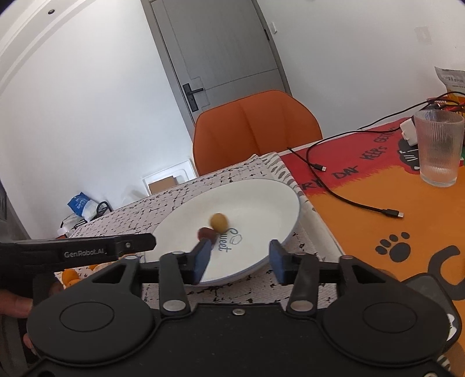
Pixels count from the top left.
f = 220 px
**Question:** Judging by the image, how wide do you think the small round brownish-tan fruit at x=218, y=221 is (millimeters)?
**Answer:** About 28 mm across.

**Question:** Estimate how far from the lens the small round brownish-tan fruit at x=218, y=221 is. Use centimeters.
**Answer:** Roughly 29.1 cm from the viewpoint.

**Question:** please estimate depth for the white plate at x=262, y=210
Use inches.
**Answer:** It's 11.7 in away.

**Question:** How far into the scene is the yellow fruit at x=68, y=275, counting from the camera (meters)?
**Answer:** I'd estimate 0.272 m.

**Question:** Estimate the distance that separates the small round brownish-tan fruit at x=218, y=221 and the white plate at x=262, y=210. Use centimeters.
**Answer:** Close to 6.2 cm.

